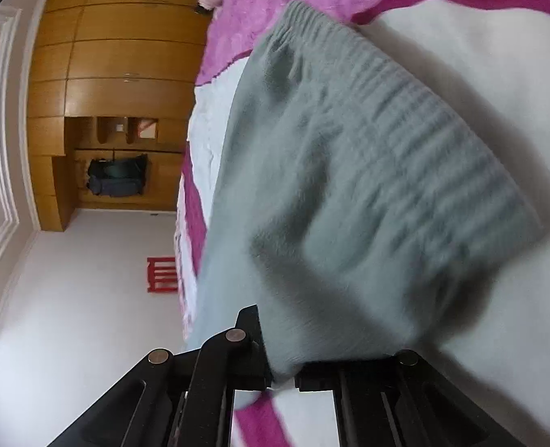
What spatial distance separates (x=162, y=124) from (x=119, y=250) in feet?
4.893

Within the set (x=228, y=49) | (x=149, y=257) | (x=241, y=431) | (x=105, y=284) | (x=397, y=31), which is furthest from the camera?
(x=149, y=257)

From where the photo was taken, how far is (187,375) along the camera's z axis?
0.062 meters

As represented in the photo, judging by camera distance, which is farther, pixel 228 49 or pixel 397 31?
pixel 228 49

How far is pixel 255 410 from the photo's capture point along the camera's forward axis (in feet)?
0.609

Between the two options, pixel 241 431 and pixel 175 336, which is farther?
pixel 175 336

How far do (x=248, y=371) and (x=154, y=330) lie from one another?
217.7cm

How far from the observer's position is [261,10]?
202 millimetres

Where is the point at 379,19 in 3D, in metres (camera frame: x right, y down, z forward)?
(0.042, -0.084, 0.070)

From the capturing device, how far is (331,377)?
0.062 m

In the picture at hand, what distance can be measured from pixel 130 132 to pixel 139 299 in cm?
176.7

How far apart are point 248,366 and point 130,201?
11.414 feet

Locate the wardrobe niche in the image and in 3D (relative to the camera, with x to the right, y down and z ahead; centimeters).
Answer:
(127,132), at (-164.9, -100.6, 228.0)

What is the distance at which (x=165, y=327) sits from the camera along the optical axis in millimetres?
1849

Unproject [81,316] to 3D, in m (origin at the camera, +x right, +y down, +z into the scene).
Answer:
(-1.731, 0.828, 1.602)

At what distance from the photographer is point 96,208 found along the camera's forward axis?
2.814 m

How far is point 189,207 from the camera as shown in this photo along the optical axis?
2.125 feet

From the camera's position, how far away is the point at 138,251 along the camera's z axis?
2.553 metres
